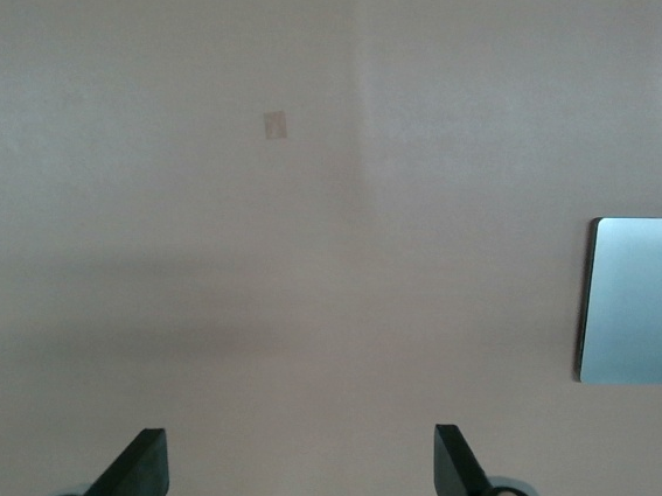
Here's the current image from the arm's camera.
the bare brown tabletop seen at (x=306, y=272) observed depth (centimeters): 53.8
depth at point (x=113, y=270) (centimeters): 53.0
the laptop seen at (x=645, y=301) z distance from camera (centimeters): 54.8
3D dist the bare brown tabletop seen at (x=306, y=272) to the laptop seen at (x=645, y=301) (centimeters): 41.7
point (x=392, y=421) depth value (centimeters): 56.6
